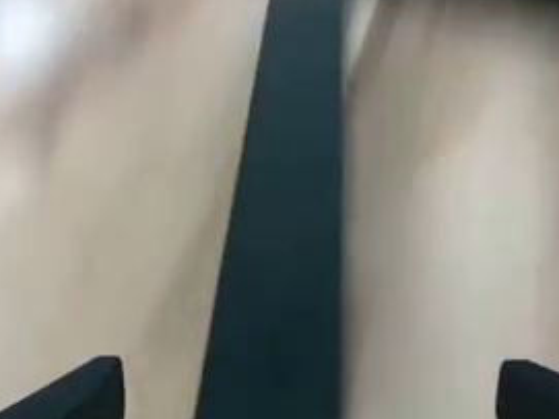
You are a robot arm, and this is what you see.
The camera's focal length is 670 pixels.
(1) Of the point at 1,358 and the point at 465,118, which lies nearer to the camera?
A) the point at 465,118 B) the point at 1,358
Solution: B
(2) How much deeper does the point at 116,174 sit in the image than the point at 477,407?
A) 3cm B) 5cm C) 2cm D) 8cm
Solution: B
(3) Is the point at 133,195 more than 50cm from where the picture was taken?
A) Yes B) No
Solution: B
